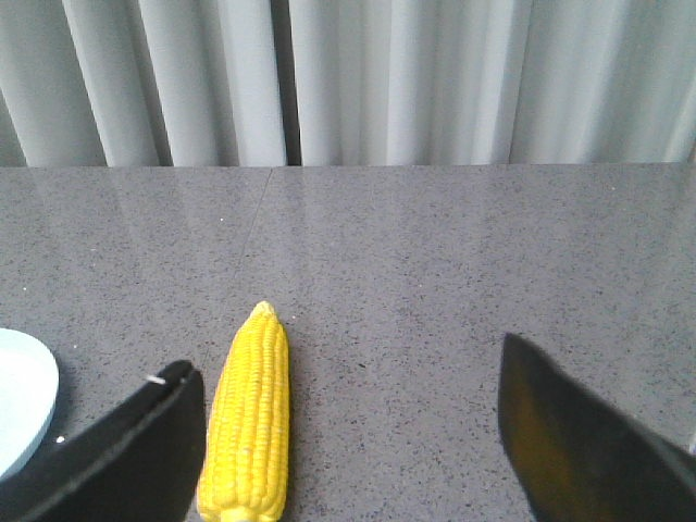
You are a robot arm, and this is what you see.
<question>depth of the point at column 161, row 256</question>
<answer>Maybe 0.544 meters.</answer>
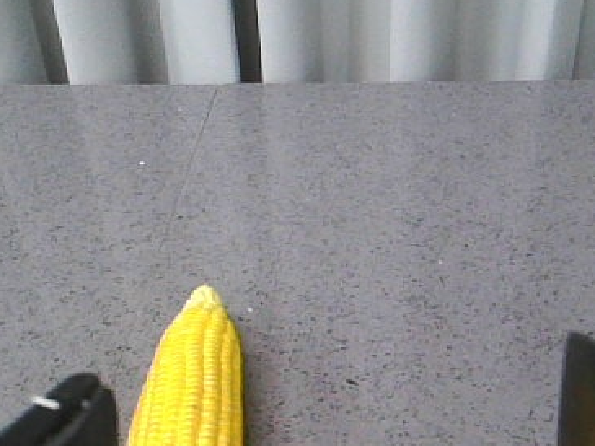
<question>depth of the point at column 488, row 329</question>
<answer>Maybe 0.439 meters.</answer>
